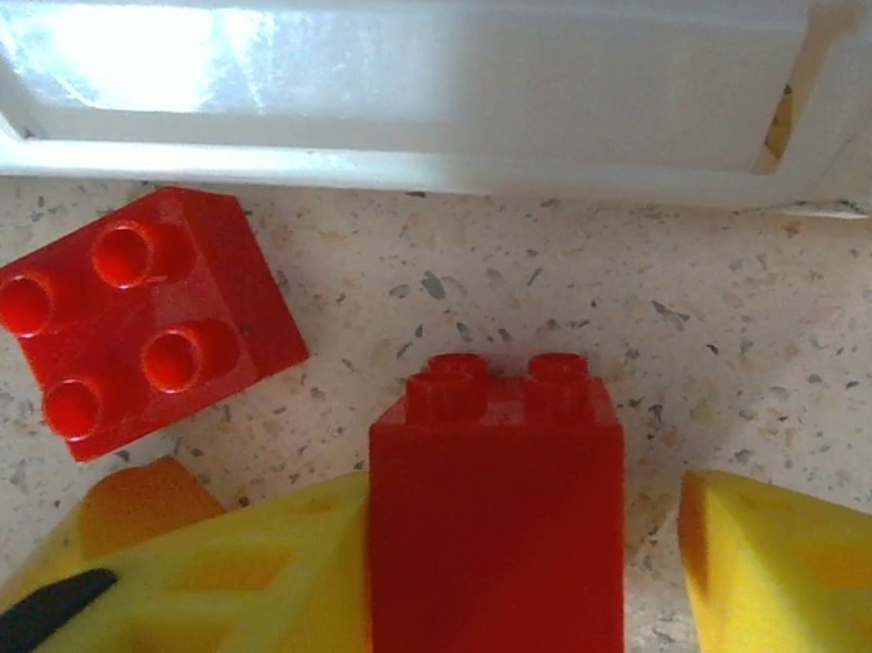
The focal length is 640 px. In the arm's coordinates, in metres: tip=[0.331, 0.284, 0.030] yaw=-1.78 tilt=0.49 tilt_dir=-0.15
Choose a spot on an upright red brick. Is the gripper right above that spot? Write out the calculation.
Upright red brick: at (494, 514)
Going straight down, the gripper lands at: (535, 504)
Error right in the picture: about -0.004 m
Error up in the picture: about 0.004 m
Picture right, in the arm's axes = (cos(yaw), sin(yaw)) = (cos(-1.78), sin(-1.78)) = (-0.208, -0.978)
Picture up, in the arm's axes = (-sin(yaw), cos(yaw)) = (0.978, -0.208)
Move = error right * picture right + error up * picture up = -0.004 * (-0.208, -0.978) + 0.004 * (0.978, -0.208) = (0.005, 0.003) m
Goal = tip + move = (0.331, 0.284) + (0.005, 0.003) = (0.336, 0.287) m
Distance to move = sqrt(0.005^2 + 0.003^2) = 0.006 m
Lined up (within 0.02 m)? 0.006 < 0.02, so yes
